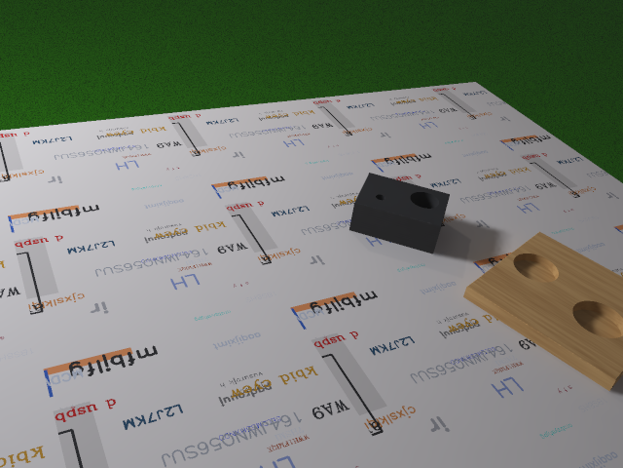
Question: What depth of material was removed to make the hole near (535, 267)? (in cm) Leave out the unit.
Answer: 0.8

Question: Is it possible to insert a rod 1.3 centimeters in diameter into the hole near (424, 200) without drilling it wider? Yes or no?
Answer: yes

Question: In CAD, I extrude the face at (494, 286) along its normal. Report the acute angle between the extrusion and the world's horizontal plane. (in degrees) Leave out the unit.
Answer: 90

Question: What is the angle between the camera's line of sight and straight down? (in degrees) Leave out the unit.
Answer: 54

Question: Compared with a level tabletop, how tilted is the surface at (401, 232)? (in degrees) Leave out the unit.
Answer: 90

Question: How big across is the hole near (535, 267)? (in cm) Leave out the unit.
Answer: 3.7

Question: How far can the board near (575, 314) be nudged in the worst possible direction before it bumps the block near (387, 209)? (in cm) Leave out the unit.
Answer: 4.8

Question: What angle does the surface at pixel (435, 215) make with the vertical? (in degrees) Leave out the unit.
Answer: 90

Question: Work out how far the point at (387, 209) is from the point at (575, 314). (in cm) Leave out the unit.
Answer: 17.1

